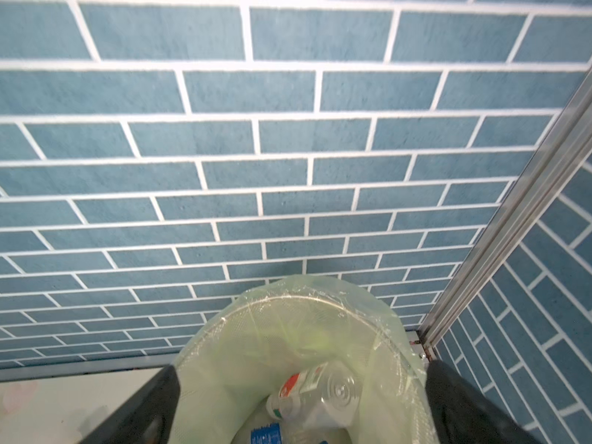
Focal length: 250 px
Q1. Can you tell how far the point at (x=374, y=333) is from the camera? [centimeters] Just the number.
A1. 27.6

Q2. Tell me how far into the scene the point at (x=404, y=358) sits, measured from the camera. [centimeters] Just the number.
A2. 25.3

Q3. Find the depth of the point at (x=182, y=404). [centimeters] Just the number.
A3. 25.2

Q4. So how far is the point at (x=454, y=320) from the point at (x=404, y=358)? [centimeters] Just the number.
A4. 34.5

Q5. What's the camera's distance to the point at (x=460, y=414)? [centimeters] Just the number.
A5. 7.0

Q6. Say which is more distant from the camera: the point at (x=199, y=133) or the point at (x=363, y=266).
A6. point at (x=363, y=266)

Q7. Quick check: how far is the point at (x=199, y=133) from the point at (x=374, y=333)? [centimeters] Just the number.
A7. 27.6

